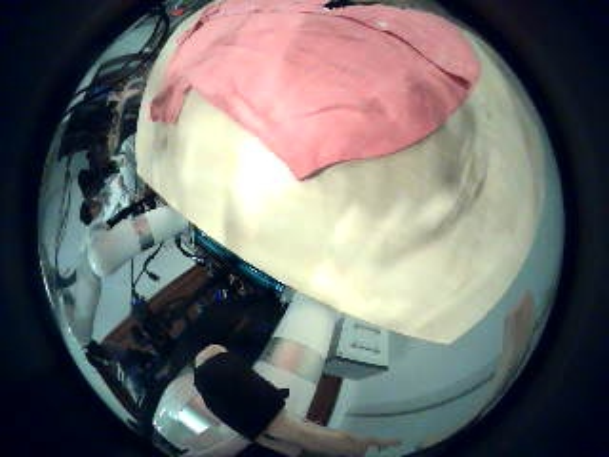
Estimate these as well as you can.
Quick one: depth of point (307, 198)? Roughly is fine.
around 0.17m
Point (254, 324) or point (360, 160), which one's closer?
point (360, 160)
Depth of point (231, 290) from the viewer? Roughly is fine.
around 0.55m
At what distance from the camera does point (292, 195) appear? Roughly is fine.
around 0.17m
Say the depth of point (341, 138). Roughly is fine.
around 0.13m
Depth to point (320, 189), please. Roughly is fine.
around 0.16m
